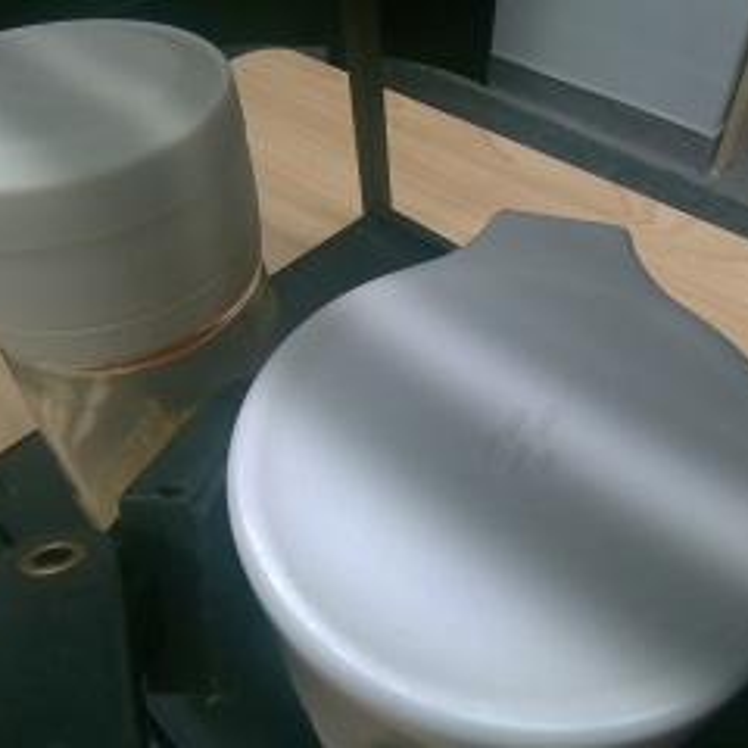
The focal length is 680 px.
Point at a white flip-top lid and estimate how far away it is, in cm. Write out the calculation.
Position in the image: (522, 478)
Endpoints: (332, 307), (712, 706)
Span in pixels = √((712 - 332)² + (706 - 307)²) = 551 px
True span ≈ 6.2 cm
Depth = focal length · true span / span in pixels = 680 · 6.2 / 551 = 7.7 cm
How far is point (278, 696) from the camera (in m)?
0.199
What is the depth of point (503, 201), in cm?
39.3
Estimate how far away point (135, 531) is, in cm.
7.4
